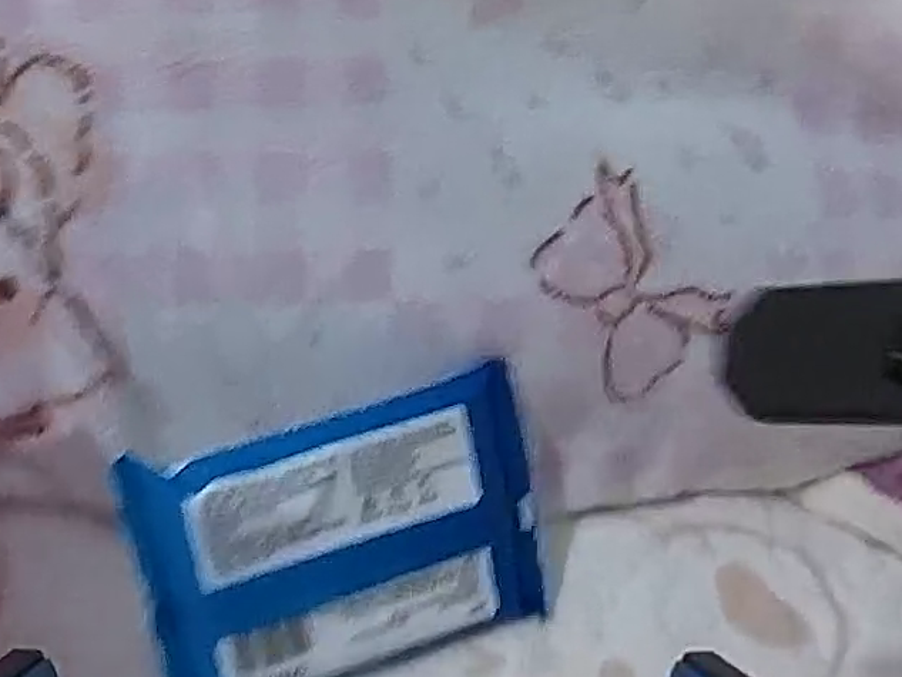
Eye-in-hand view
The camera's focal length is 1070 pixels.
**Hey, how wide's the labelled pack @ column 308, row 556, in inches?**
2.9 in

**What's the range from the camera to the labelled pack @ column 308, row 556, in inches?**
11.8 in

